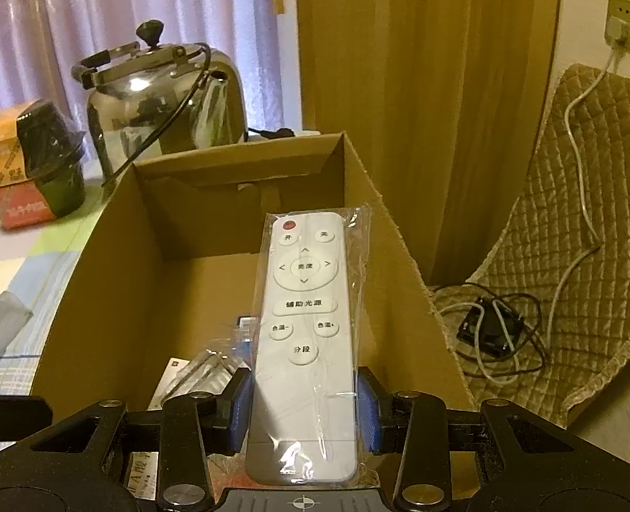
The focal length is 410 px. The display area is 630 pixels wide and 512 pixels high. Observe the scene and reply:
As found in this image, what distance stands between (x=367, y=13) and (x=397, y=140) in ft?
0.812

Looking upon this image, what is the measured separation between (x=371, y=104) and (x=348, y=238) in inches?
22.51

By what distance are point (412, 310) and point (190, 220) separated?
266 millimetres

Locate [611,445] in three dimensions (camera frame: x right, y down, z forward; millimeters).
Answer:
(555, 338, 546)

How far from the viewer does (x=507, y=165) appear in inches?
31.51

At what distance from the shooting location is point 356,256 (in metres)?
0.178

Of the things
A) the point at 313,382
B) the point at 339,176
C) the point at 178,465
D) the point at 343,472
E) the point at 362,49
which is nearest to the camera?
the point at 178,465

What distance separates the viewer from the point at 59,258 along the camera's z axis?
0.457 m

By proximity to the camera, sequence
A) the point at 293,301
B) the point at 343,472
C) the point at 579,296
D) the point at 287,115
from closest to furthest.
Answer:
1. the point at 343,472
2. the point at 293,301
3. the point at 579,296
4. the point at 287,115

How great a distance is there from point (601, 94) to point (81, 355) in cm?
73.0

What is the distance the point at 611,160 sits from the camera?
48.5cm

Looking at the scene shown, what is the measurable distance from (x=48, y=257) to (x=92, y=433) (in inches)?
19.30

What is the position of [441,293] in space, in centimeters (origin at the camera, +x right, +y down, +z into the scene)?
(26.7, 7.7, 83.0)

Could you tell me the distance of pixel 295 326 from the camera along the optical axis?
0.153 metres

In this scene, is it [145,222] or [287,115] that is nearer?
[145,222]

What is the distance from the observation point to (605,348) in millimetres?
481

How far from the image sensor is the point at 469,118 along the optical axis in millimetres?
724

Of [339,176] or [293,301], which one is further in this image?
[339,176]

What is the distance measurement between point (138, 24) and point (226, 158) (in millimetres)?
1275

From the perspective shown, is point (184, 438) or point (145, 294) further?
point (145, 294)

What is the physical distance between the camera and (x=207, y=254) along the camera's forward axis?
439 mm

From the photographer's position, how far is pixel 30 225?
51.7 centimetres

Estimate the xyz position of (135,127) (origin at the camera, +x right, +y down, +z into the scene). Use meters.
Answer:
(-0.221, -0.162, 0.454)
